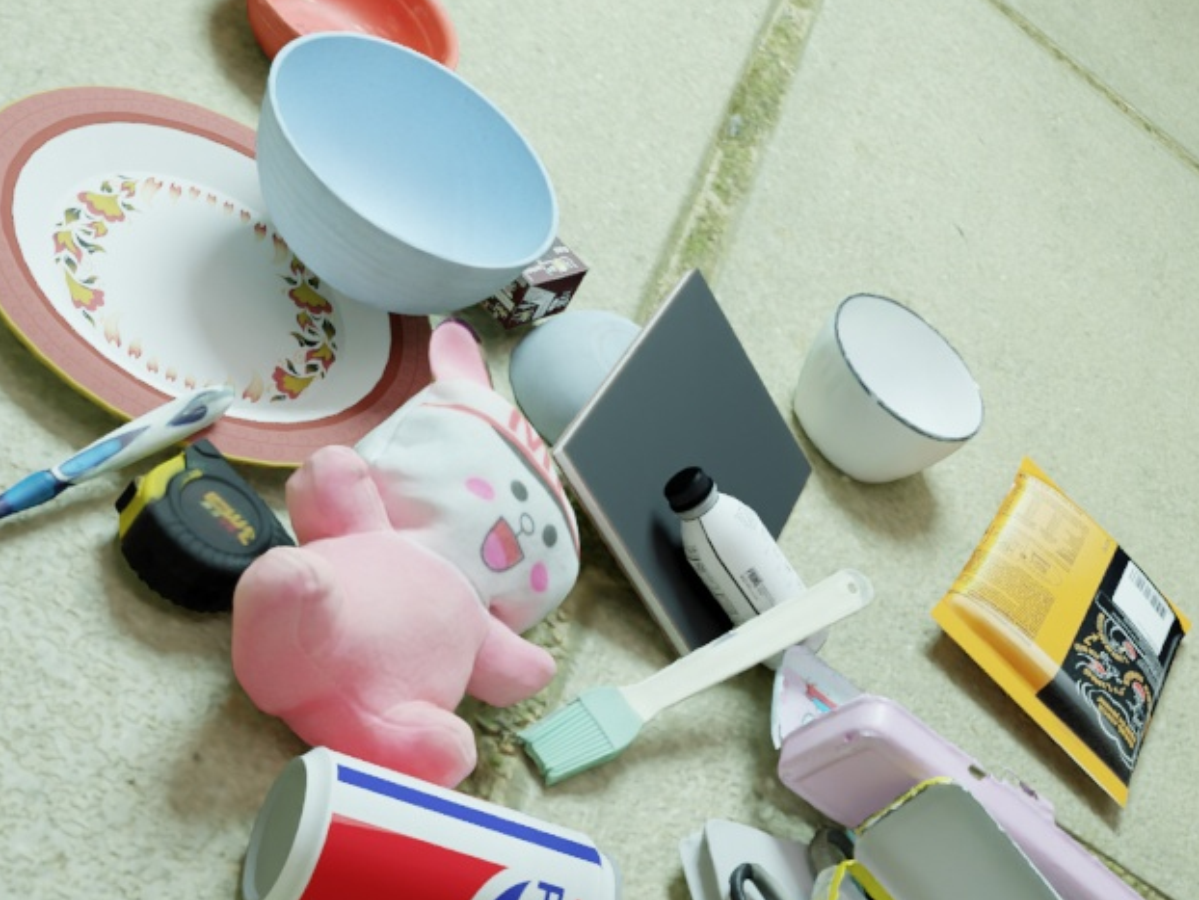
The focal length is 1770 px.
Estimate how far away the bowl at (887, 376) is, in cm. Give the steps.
Edge pixels: (836, 306), (970, 439)
Real span across the view ≈ 11.5 cm
Span in the image = √((970 − 836)² + (439 − 306)²) = 189 px
Depth = focal length × real span / span in the image = 1770 × 11.5 / 189 = 107.7 cm
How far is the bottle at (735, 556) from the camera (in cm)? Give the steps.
Edge pixels: (678, 471), (769, 610)
Real span across the view ≈ 8.4 cm
Span in the image = √((769 − 678)² + (610 − 471)²) = 166 px
Depth = focal length × real span / span in the image = 1770 × 8.4 / 166 = 89.6 cm
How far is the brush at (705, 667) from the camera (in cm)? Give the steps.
Edge pixels: (534, 762), (856, 570)
Real span across the view ≈ 18.0 cm
Span in the image = √((856 − 534)² + (762 − 570)²) = 375 px
Depth = focal length × real span / span in the image = 1770 × 18.0 / 375 = 85.0 cm
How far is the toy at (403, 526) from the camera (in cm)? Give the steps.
Edge pixels: (519, 410), (260, 710)
Real span across the view ≈ 17.1 cm
Span in the image = √((519 − 260)² + (710 − 410)²) = 396 px
Depth = focal length × real span / span in the image = 1770 × 17.1 / 396 = 76.4 cm
